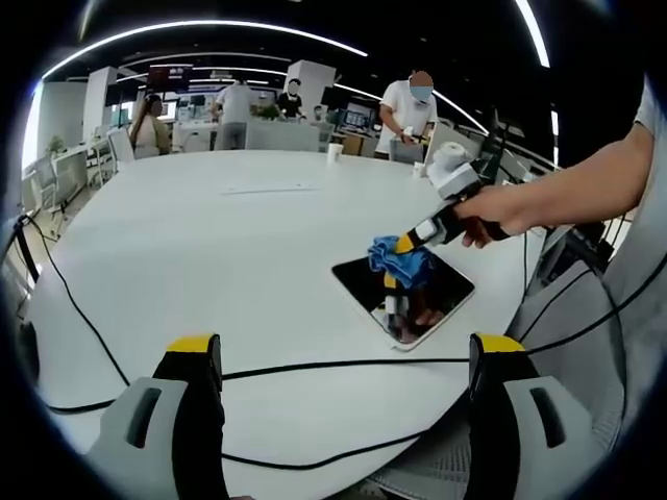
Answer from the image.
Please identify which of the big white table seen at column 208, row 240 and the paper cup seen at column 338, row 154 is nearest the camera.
The big white table.

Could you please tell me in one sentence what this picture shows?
A hand-held gripper with yellow tips is pressing a blue cloth against a dark, shiny tablet-like panel on a white table in an office.

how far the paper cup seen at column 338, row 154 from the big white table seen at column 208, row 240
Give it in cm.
86.0 centimetres.

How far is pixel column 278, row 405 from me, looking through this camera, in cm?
15.3 centimetres.

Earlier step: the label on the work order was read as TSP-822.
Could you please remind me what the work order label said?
TSP-822

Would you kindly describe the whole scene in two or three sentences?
A wide-angle view looks across a large white table, with a gripper's two yellow-tipped jaws in the foreground and black cables lying across the tabletop. On the right, a person's arm holds another gripper with a blue cloth over a flat, dark, glossy object. Several people, desks and monitors can be seen in the office behind, under bright strip lights.

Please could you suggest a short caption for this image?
Wiping a dark panel with a gripper-held cloth

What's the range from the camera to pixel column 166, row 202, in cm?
39.8 centimetres.

